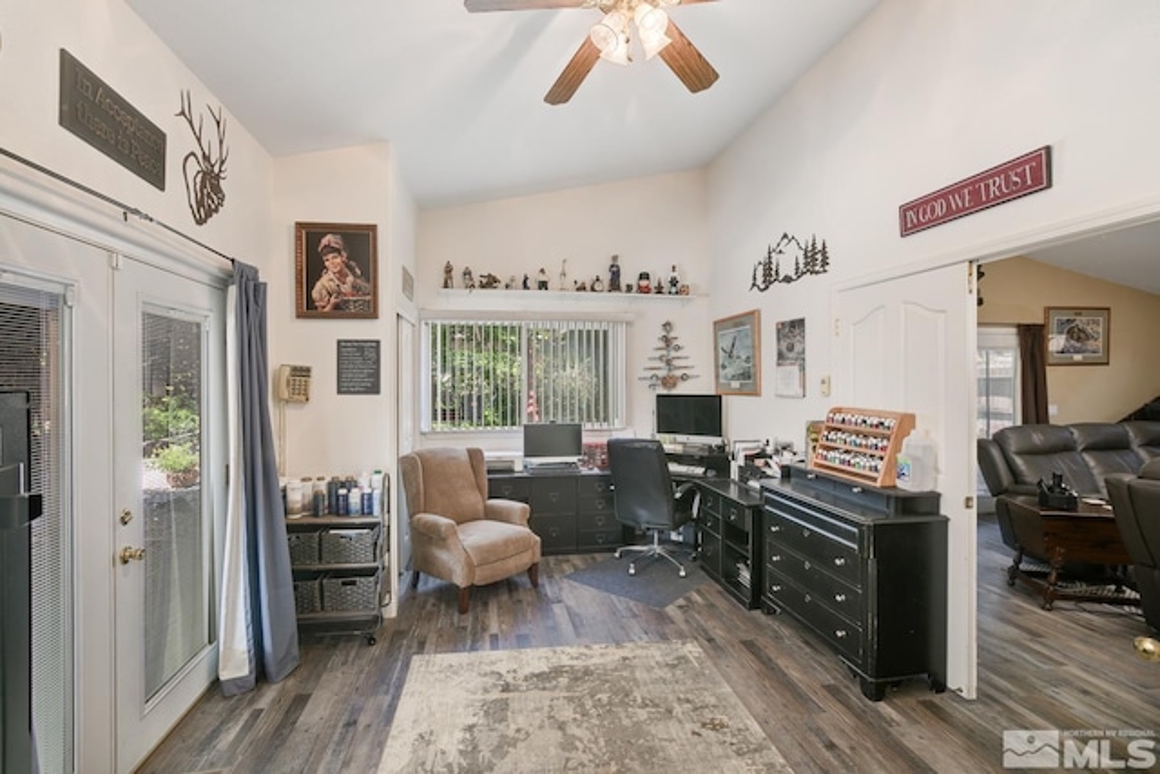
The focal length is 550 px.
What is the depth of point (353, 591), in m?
3.129
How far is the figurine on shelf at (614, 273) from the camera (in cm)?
506.2
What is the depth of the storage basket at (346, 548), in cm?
311.1
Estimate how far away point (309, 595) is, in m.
3.113
